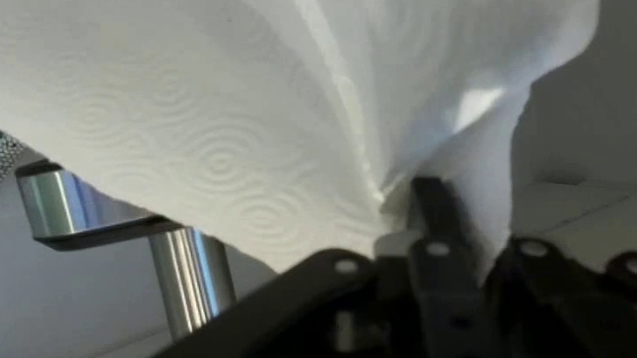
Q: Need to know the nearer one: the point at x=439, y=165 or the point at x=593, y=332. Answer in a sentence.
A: That would be the point at x=593, y=332.
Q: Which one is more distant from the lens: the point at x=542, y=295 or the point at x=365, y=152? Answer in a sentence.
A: The point at x=365, y=152 is more distant.
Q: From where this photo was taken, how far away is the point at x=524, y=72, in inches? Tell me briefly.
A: 6.5 inches from the camera.
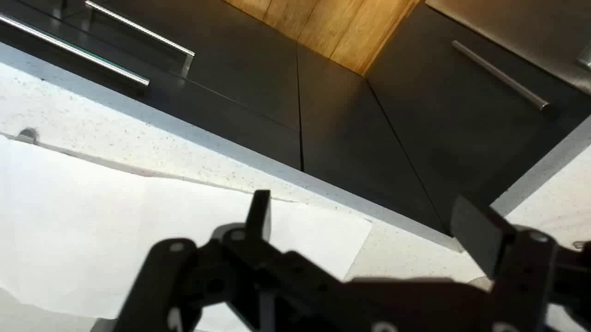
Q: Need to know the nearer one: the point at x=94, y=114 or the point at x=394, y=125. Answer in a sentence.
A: That would be the point at x=94, y=114.
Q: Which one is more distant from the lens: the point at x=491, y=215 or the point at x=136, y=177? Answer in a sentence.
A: The point at x=136, y=177 is more distant.
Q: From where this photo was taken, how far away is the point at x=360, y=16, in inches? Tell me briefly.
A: 45.9 inches from the camera.
